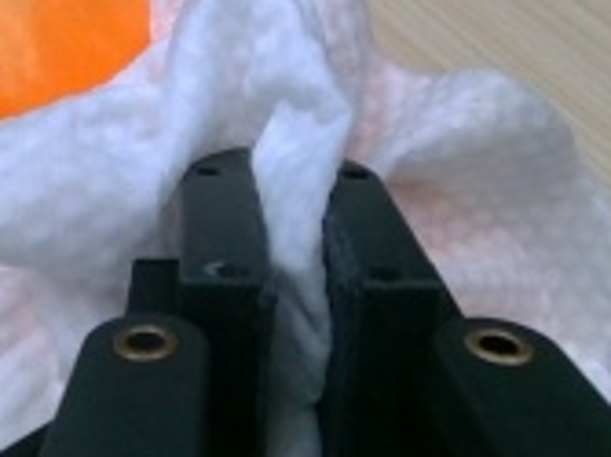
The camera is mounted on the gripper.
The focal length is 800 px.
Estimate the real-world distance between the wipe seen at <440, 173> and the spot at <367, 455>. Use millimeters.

54

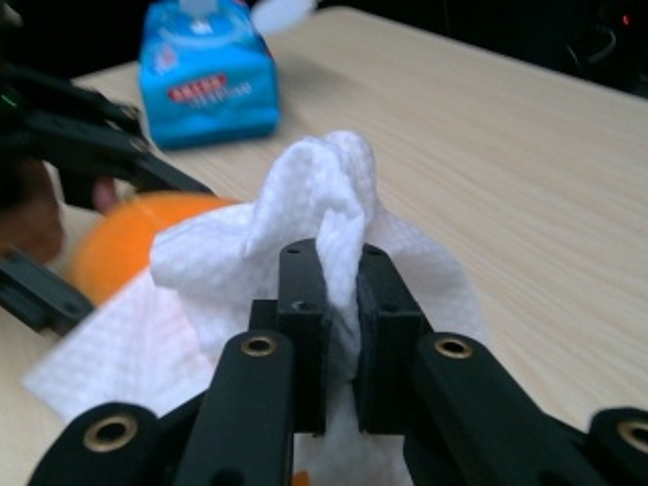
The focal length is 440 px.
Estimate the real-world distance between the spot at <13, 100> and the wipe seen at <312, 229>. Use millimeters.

155

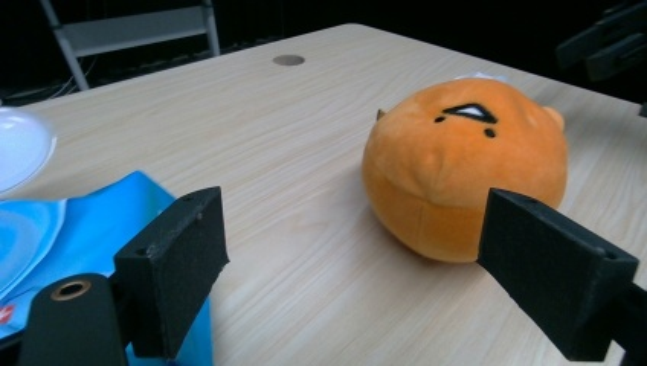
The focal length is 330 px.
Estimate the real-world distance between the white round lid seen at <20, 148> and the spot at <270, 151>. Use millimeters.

183

